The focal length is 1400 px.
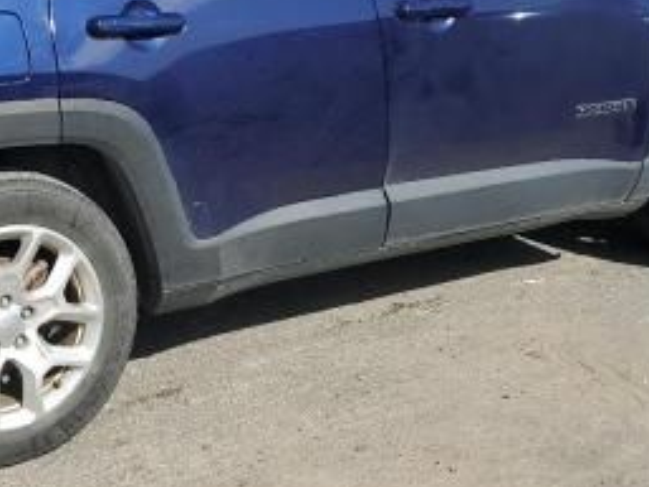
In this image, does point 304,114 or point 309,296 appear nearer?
point 304,114

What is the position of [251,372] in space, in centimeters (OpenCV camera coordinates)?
(-22, 39, 428)

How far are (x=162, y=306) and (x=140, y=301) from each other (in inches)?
4.3

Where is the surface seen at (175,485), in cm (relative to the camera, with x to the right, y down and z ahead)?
(-38, 61, 358)

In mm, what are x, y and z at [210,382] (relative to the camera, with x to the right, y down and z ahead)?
(-339, 412, 4209)

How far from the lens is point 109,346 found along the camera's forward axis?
3.72 meters

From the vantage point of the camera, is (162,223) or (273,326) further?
(273,326)

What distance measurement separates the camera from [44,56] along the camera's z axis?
11.2ft

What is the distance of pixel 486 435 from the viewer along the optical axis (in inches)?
154

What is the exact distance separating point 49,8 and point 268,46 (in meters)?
0.66

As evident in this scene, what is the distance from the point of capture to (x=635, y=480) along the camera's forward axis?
367 cm

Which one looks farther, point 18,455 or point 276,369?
point 276,369

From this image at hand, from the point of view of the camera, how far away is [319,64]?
154 inches

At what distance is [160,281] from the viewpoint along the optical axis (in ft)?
12.6

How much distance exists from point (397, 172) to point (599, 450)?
96cm

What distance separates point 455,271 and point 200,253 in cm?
162

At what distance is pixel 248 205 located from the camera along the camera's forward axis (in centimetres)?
390

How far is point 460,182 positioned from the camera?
4.35m

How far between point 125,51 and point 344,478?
48.0 inches

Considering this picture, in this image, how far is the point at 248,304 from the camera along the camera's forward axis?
15.9 feet

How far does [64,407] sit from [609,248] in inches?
101
